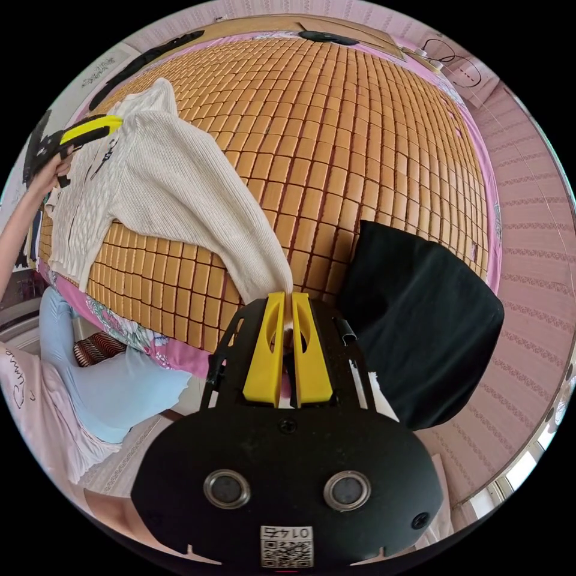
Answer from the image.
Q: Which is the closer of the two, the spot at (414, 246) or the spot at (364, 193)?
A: spot at (414, 246)
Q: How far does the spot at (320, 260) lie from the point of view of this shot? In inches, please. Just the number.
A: 7.0
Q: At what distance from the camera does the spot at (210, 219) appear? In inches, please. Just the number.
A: 5.9
